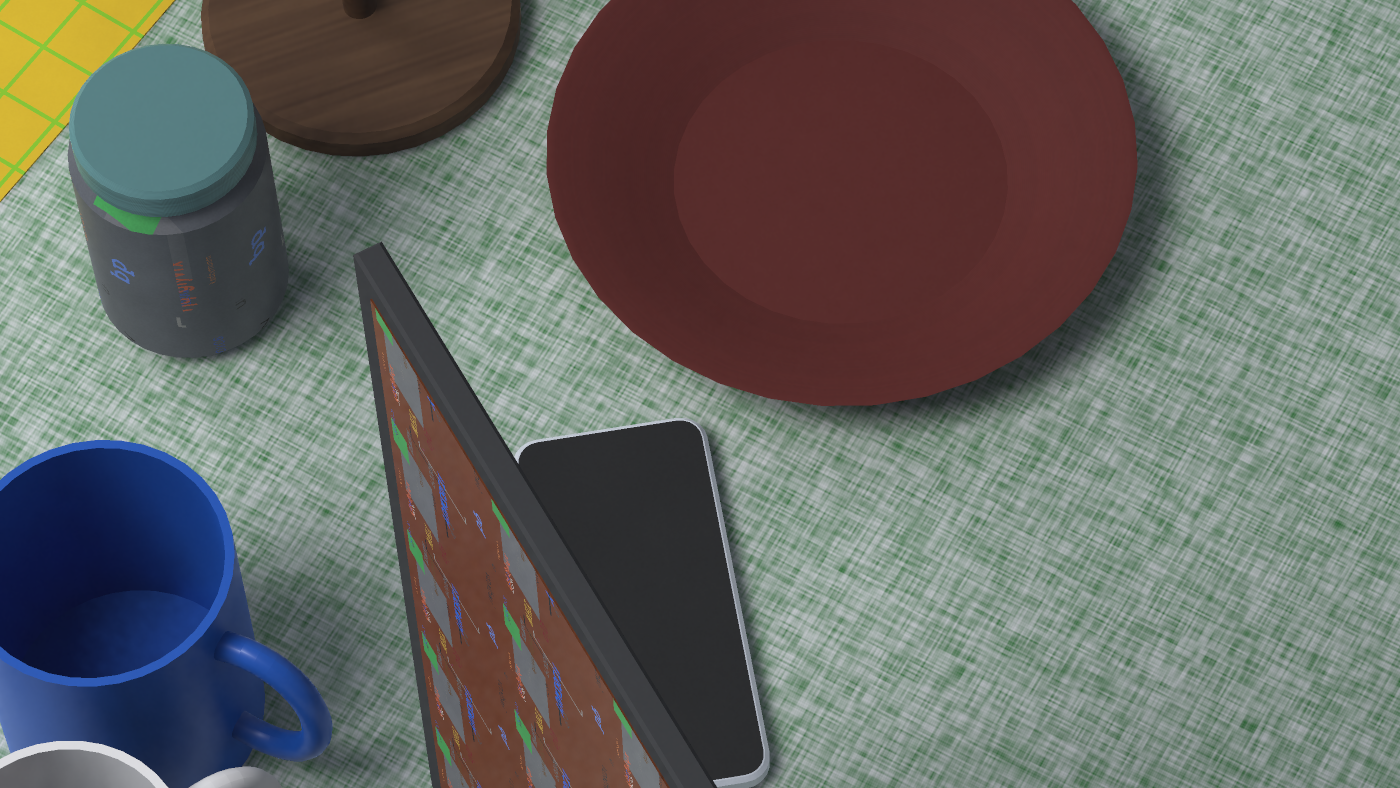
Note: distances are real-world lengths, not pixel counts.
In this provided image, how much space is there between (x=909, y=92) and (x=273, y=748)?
1.139ft

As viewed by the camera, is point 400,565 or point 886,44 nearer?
point 400,565

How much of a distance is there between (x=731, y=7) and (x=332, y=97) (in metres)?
0.15

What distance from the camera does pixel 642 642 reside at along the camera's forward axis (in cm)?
160.2

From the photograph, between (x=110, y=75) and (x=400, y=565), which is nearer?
(x=400, y=565)

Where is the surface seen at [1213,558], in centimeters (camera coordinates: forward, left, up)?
(162.4, -17.6, -5.6)

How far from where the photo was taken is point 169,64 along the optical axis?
1600mm

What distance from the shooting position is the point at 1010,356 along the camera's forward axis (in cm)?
163.6

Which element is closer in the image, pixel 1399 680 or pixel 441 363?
pixel 441 363

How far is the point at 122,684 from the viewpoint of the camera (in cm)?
149.2

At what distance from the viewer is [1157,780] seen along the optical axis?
5.196 ft

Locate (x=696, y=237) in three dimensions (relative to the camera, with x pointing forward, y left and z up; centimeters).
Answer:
(168.6, 0.1, 5.6)

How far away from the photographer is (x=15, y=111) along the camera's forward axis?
1719 millimetres

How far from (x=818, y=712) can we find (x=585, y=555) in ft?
0.32

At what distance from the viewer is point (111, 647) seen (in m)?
1.61

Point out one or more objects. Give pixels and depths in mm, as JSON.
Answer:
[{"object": "jar", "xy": [177, 200], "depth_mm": 1578}, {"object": "mug", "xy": [125, 601], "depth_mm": 1617}]

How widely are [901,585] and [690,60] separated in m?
0.22

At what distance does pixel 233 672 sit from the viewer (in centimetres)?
154.1
